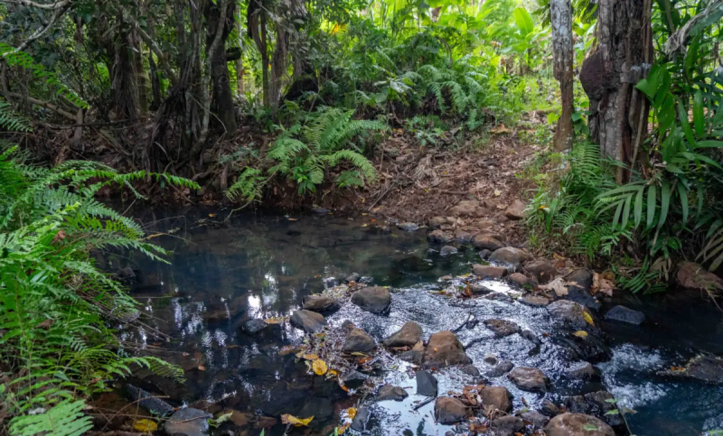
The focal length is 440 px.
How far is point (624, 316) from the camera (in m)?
3.26
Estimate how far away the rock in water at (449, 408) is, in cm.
226.0
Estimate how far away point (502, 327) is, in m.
3.12
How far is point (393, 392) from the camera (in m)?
2.43
